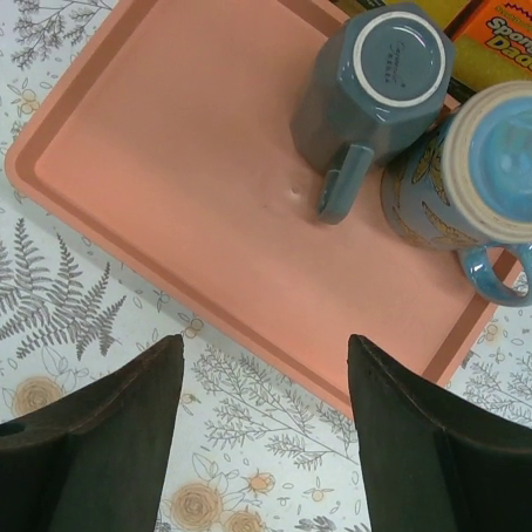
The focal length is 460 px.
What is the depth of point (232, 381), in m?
0.361
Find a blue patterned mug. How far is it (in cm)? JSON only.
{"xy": [507, 159], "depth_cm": 23.0}
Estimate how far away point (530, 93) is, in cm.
23.0
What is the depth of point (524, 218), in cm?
23.2
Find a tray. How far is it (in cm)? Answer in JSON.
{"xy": [185, 164], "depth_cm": 33.3}
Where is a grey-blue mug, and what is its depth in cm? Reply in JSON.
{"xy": [374, 76], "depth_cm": 22.7}
